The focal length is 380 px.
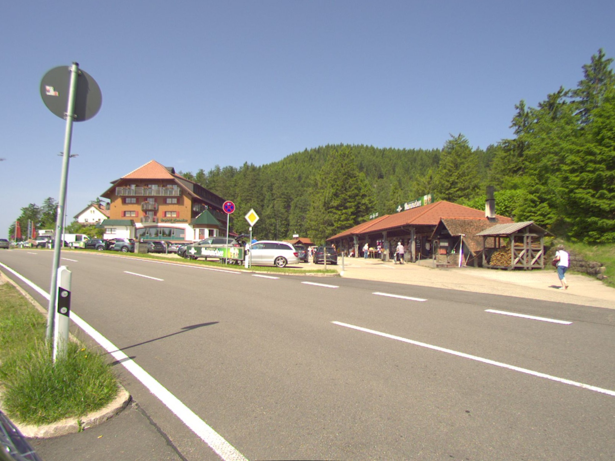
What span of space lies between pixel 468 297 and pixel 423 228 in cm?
2295

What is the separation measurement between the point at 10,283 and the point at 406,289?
12.0 meters

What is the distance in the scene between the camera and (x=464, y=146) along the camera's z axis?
69.9 meters

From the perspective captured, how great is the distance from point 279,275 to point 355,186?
61.4m

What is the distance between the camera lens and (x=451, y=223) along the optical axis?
29747mm

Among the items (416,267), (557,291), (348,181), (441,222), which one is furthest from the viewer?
(348,181)

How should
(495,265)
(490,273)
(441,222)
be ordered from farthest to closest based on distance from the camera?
(441,222)
(495,265)
(490,273)

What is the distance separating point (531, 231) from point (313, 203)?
175 ft

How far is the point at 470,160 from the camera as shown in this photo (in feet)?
228

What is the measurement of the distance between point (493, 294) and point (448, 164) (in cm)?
6265

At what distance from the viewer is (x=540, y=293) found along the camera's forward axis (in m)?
13.2

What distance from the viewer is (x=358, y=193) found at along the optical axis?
255 feet

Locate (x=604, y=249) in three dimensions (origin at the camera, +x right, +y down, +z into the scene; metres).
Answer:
(15.61, 0.97, 20.43)

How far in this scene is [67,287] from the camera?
1131 centimetres

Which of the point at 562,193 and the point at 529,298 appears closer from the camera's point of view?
the point at 529,298

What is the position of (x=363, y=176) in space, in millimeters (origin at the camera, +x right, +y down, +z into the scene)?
(11409, -10831, 79051)

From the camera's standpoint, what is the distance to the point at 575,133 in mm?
27865

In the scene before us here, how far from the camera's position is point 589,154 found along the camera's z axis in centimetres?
2161

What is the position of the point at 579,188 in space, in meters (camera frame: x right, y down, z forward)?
(15.15, -2.30, 21.65)

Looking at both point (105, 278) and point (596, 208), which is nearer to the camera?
point (105, 278)

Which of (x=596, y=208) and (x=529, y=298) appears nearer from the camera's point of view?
(x=529, y=298)

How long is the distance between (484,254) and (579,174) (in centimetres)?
702

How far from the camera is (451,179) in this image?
69.5 meters
